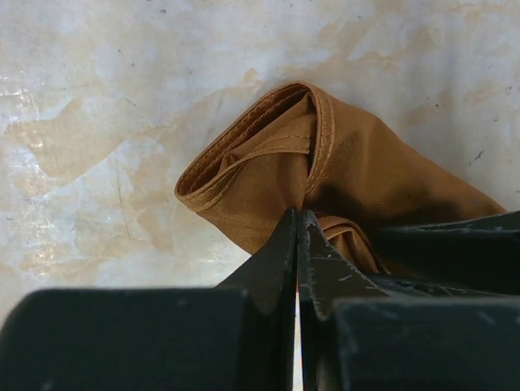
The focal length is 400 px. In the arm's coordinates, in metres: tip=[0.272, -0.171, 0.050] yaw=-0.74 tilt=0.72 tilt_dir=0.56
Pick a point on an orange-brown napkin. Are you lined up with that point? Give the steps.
Orange-brown napkin: at (307, 154)
Spot straight below the gripper: (280, 196)
Error right in the image ≈ 0.005 m
Error up in the image ≈ 0.024 m
Image right, in the arm's axes = (cos(yaw), sin(yaw)) = (cos(-0.74), sin(-0.74)) = (0.738, -0.674)
Image up, in the arm's axes = (-sin(yaw), cos(yaw)) = (0.674, 0.738)
Move = error right · image right + error up · image up = 0.005 · (0.738, -0.674) + 0.024 · (0.674, 0.738) = (0.020, 0.014) m
Target = tip + move = (0.272, -0.171) + (0.020, 0.014) = (0.292, -0.157) m
Length of the move = √(0.020² + 0.014²) = 0.024 m
Lined up (within 0.02 m)? 0.024 ≥ 0.02, so no
